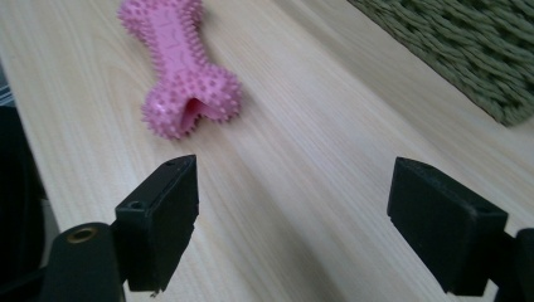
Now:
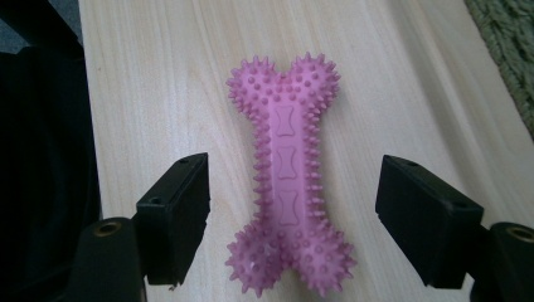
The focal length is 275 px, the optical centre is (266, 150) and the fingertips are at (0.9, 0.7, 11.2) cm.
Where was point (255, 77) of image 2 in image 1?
[134, 0]
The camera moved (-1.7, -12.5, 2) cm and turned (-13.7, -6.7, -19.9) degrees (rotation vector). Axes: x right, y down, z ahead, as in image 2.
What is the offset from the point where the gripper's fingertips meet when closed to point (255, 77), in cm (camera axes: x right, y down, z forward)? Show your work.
Match in image 1: (134, 0)
Lens distortion: small
With the camera's turn undone = (134, 0) rotated by (13.7, 6.7, 19.9) degrees = (228, -130)
Disparity in y = -130 - 77 = -207 px
Pixels from centre = -130 - 150 = -280 px
Depth = (focal length × move down - pixels from centre × move ahead) / disparity = (275 × (-12.5) - (-280) × 2) / (-207) = (-3437.5 - (-560)) / (-207) = -2877.5 / (-207) = 13.9 cm
Right of the camera = (x - centre x) × depth / focal length = (255 - 266) × 13.9 / 275 = -0.6 cm
Down from the camera = (y - centre y) × depth / focal length = (77 - 150) × 13.9 / 275 = -3.7 cm
From the fingertips = (right, down, depth) - fingertips = (-0.6, -3.7, 13.9) - (0.9, 0.7, 11.2) = (-1.5, -4.4, 2.7) cm
If I closed now, would that point be between the fingertips? no
